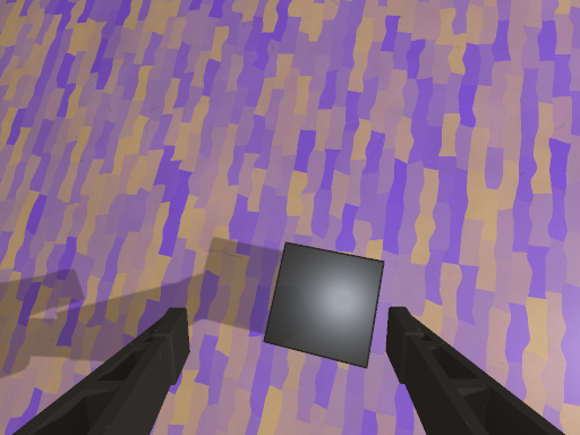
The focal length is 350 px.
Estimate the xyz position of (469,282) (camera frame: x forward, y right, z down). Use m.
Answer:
(0.203, 0.104, 0.038)

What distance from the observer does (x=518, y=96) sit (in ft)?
0.73

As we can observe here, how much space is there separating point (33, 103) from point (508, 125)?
35.4 centimetres

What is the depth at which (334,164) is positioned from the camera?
23.2 centimetres

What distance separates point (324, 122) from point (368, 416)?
0.18 meters

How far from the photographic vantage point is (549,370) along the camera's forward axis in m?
0.19

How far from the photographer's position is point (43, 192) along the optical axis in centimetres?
26.3

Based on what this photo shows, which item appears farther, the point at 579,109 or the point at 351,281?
the point at 579,109

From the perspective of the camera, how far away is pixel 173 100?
264 mm

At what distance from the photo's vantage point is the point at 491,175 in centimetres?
21.5

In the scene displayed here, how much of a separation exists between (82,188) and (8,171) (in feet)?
0.23

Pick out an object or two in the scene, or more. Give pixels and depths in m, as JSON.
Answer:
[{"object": "block", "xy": [325, 304], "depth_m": 0.165}]

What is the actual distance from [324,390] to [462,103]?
199mm

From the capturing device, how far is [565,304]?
0.632 feet

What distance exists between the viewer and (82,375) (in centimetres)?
22.6

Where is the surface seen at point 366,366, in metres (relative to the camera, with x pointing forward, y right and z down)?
(0.156, 0.034, 0.067)

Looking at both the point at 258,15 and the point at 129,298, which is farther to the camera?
the point at 258,15

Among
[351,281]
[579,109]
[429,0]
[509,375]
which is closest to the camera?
[351,281]
